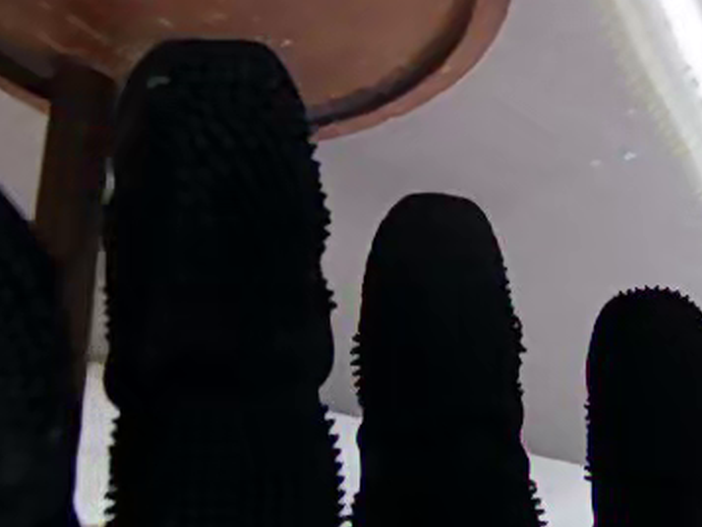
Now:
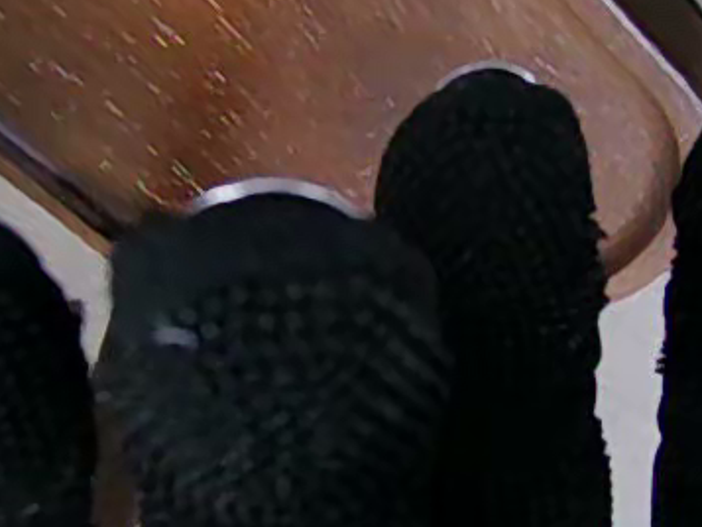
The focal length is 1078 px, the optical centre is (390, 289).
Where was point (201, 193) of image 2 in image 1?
[98, 39]
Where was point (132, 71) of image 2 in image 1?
out of view
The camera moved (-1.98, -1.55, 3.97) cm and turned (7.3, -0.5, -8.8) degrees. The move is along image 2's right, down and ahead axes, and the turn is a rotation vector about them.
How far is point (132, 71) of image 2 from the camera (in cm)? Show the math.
In image 1: out of view, so can't triangulate
Depth by eye ≈ 16.6 cm
